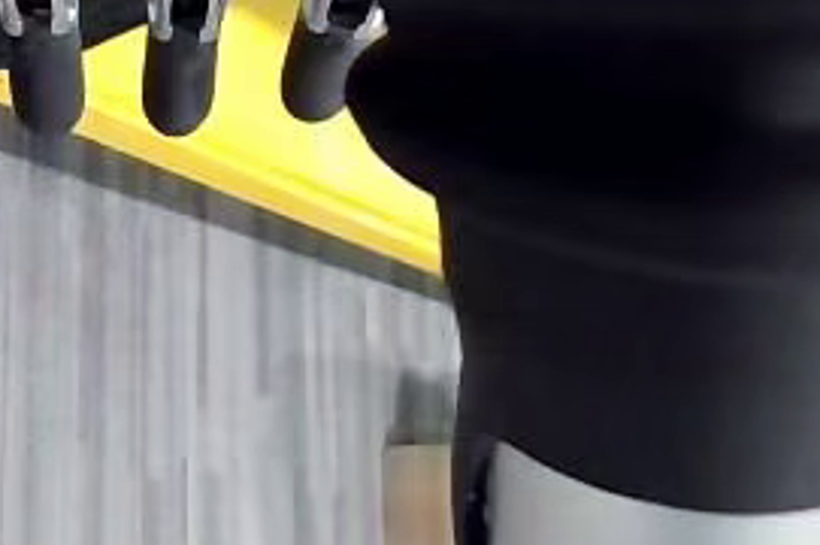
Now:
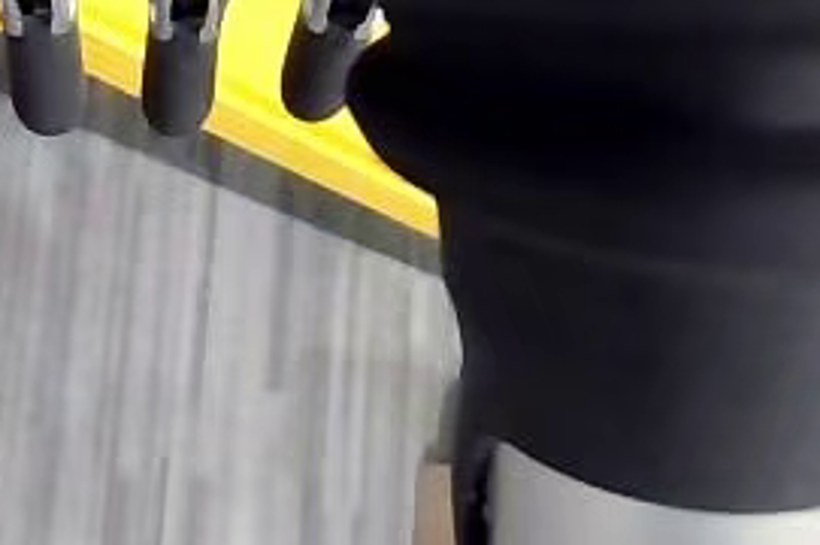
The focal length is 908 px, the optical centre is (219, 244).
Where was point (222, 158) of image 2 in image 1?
[207, 201]
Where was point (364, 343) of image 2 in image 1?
[330, 346]
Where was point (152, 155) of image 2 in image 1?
[153, 203]
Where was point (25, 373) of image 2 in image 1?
[73, 399]
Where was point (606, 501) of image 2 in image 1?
on the gripper
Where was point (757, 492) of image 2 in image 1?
on the gripper
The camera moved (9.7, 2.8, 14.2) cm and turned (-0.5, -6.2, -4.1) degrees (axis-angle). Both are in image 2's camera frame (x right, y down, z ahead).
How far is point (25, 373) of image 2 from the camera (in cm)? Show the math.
Same point in image 1: (73, 399)
Lens distortion: small
With the camera's turn undone = (73, 399) rotated by (0.5, 6.2, 4.1) degrees = (162, 382)
Parallax in x = 162 - 25 = 137 px
Pixels from centre = 162 - 219 = -57 px
Depth = (focal length × move right - pixels from centre × move ahead) / parallax = (908 × 9.7 - (-57) × 14.2) / 137 = (8807.6 - (-809.4)) / 137 = 9617 / 137 = 70.2 cm
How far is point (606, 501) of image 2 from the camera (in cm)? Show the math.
Same point in image 1: it moves with the camera, so can't triangulate
Depth ≈ 7.9 cm
